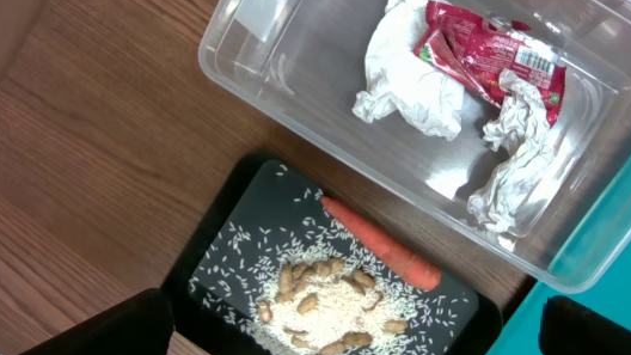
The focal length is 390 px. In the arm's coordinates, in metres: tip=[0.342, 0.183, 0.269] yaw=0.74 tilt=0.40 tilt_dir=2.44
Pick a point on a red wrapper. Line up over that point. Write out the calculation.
Red wrapper: pixel (488, 49)
Spot straight below the gripper: (371, 193)
Gap right in the image ≈ 0.094 m
Gap up in the image ≈ 0.123 m
Image right, in the arm's axes = (cos(yaw), sin(yaw)) = (cos(0.74), sin(0.74)) = (0.738, 0.674)
Image up, in the arm's axes = (-sin(yaw), cos(yaw)) = (-0.674, 0.738)
Move = gap right · image right + gap up · image up = 0.094 · (0.738, 0.674) + 0.123 · (-0.674, 0.738) = (-0.014, 0.154) m
Goal = tip + move = (0.342, 0.183) + (-0.014, 0.154) = (0.328, 0.337) m
Length of the move = √((-0.014)² + 0.154²) = 0.155 m
Lined up before moving (within 0.02 m)? 0.155 ≥ 0.02, so no
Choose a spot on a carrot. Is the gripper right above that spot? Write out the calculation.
Carrot: pixel (380, 244)
Spot straight below the gripper: (371, 193)
Gap right in the image ≈ 0.010 m
Gap up in the image ≈ -0.043 m
Image right, in the arm's axes = (cos(yaw), sin(yaw)) = (cos(0.74), sin(0.74)) = (0.738, 0.674)
Image up, in the arm's axes = (-sin(yaw), cos(yaw)) = (-0.674, 0.738)
Move = gap right · image right + gap up · image up = 0.010 · (0.738, 0.674) + (-0.043) · (-0.674, 0.738) = (0.036, -0.025) m
Goal = tip + move = (0.342, 0.183) + (0.036, -0.025) = (0.378, 0.158) m
Length of the move = √(0.036² + (-0.025)²) = 0.044 m
Lined up (within 0.02 m)? 0.044 ≥ 0.02, so no
